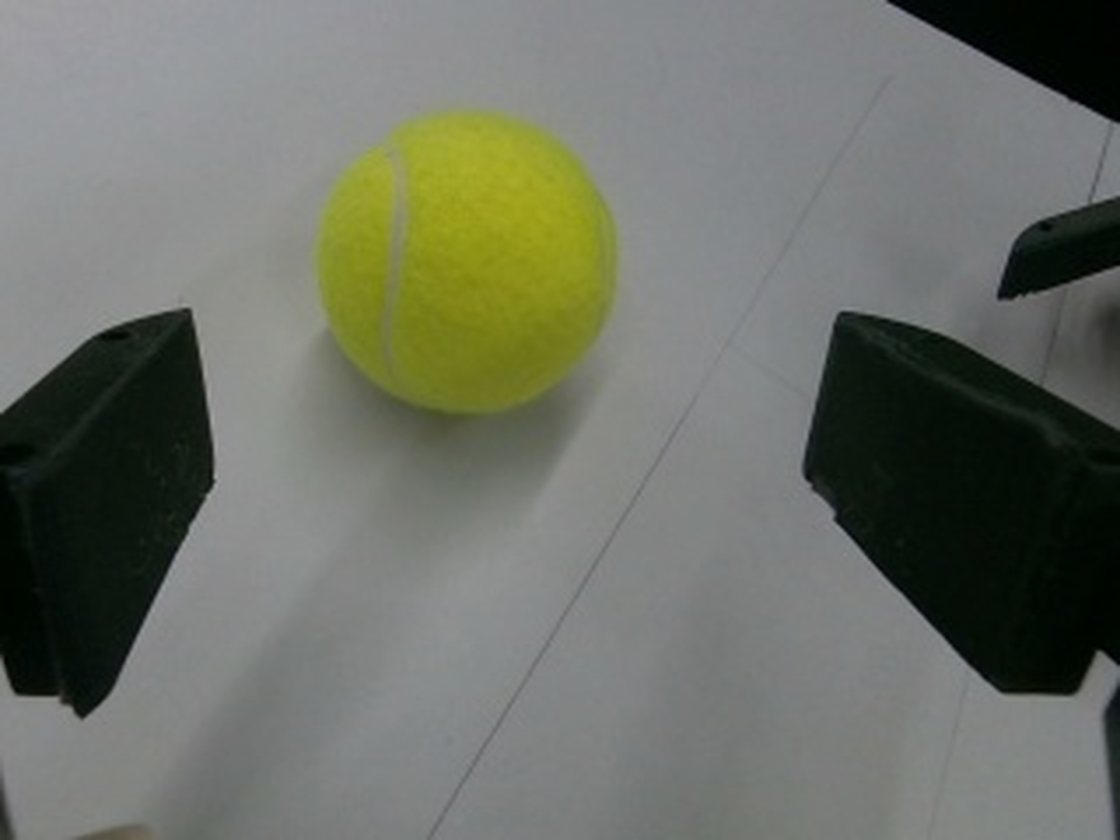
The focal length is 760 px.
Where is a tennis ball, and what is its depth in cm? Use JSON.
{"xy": [470, 260], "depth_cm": 14.3}
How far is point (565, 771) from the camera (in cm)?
15.6
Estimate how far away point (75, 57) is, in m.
0.23
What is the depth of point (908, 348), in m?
0.09
